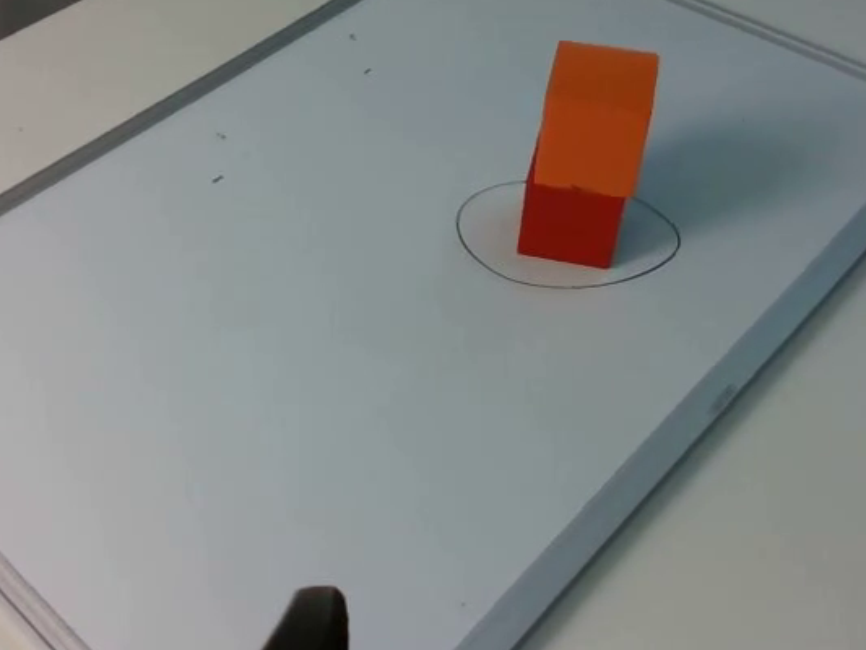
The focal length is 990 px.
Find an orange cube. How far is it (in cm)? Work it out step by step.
Location: (600, 117)
Opposite edges: (565, 262), (609, 48)
Span in pixels = sqrt((609 - 565)**2 + (262 - 48)**2) = 218 px
True span ~ 11.1 cm
Depth = focal length * true span / span in pixels = 990 * 11.1 / 218 = 50.4 cm
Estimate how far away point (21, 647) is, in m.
0.414
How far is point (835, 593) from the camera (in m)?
0.416
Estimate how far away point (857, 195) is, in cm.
56.7
